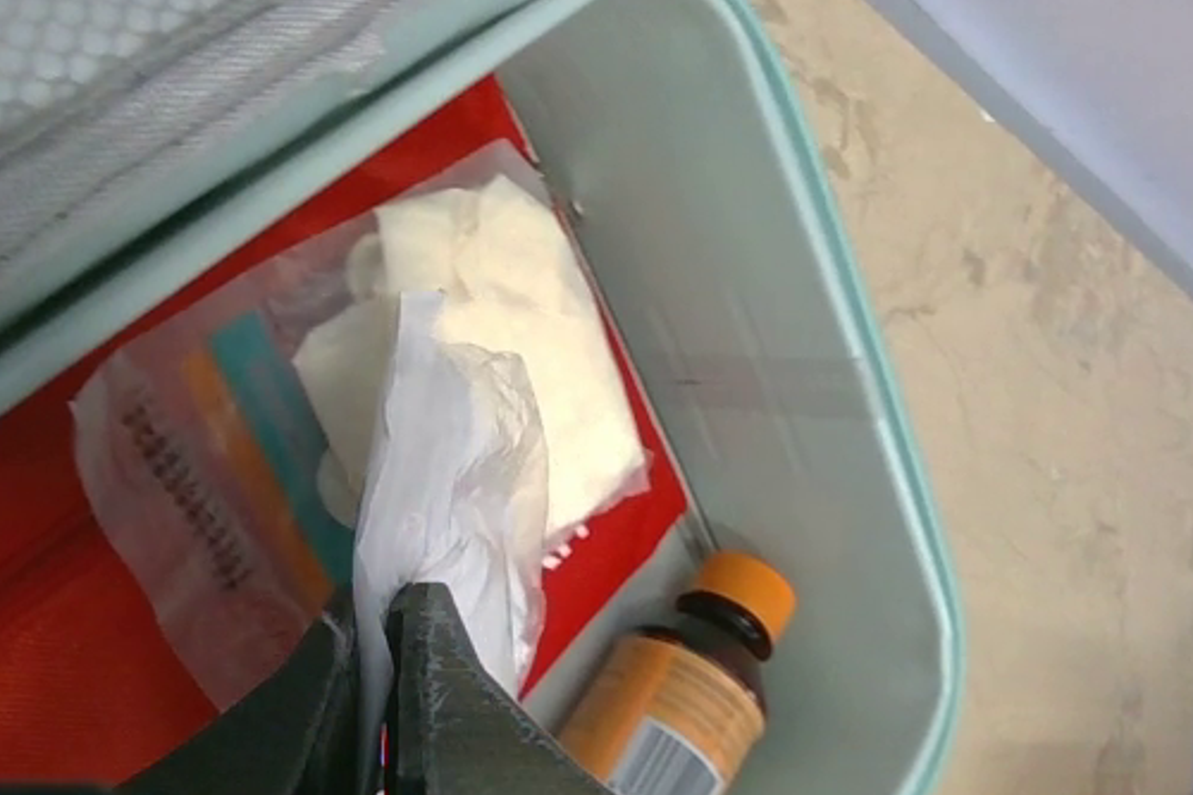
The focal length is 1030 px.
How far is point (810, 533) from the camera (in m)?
0.28
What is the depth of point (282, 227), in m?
0.21
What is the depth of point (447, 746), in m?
0.09
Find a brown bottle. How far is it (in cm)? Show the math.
Location: (664, 729)
Endpoints: (625, 635), (764, 728)
Apparent size = sqrt((764 - 625)^2 + (728 - 635)^2) = 167 px
Physical size ≈ 4.3 cm
Distance = focal length * physical size / apparent size = 1030 * 4.3 / 167 = 26.5 cm
